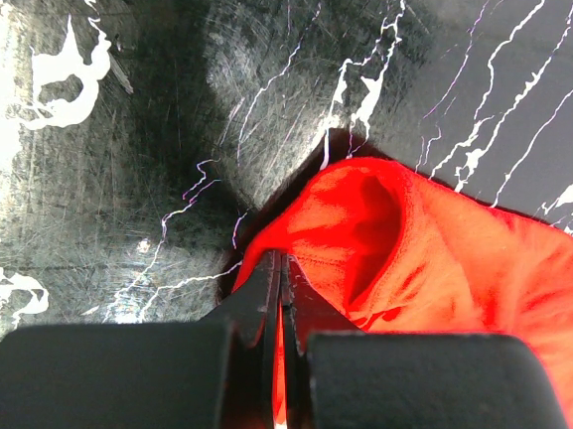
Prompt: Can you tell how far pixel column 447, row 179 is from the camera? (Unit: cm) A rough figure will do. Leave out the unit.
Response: 17

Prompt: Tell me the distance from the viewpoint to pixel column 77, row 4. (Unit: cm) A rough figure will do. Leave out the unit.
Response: 9

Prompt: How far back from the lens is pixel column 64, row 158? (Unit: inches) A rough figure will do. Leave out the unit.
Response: 4

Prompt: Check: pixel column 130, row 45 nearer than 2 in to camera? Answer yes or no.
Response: no

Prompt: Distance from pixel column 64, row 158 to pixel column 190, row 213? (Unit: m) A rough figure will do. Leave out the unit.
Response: 0.04

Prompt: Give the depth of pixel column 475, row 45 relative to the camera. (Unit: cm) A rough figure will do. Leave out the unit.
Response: 14

